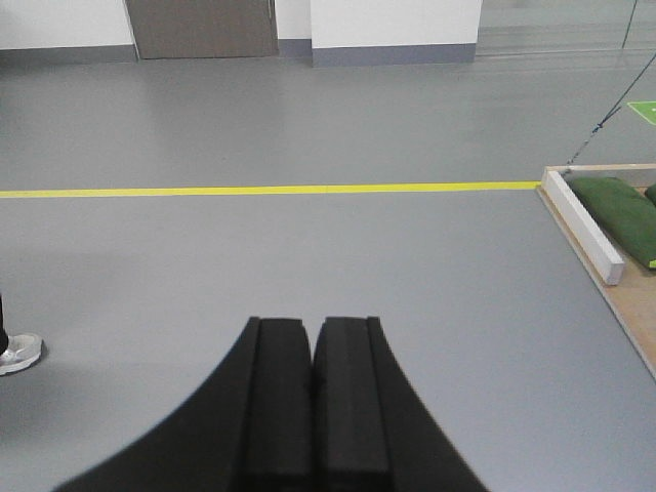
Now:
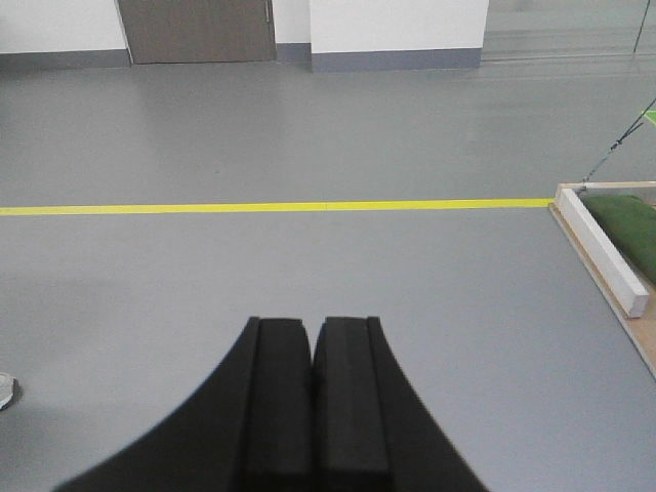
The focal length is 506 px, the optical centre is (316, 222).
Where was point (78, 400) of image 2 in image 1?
[100, 358]
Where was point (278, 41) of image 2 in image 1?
[280, 37]
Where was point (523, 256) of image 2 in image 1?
[510, 233]
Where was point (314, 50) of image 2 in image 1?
[314, 46]
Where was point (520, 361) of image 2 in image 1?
[505, 323]
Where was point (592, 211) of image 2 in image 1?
[576, 191]
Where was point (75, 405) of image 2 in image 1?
[97, 362]
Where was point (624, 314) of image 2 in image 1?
[602, 281]
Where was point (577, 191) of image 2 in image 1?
[562, 173]
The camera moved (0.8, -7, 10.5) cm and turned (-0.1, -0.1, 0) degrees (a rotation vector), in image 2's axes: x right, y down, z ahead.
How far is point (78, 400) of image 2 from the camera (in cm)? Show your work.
Match in image 1: (100, 358)
Lens distortion: small
With the camera's turn undone = (100, 358) rotated by (0.1, 0.1, 0) degrees = (101, 357)
Shift in y = 357 - 400 = -43 px
Pixels from centre = 357 - 222 = 135 px
Depth = (focal length × move down - pixels from centre × move ahead) / shift = (506 × (-7) - 135 × 10.5) / (-43) = (-3542 - 1417.5) / (-43) = -4959.5 / (-43) = 115.3 cm
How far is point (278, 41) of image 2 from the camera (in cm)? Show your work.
Match in image 1: (280, 37)
Lens distortion: small
With the camera's turn undone = (280, 37) rotated by (0.1, 0.1, 0) degrees = (281, 36)
Shift in y = 36 - 41 = -5 px, too small to triangulate
Depth by eye ≈ 306.2 cm
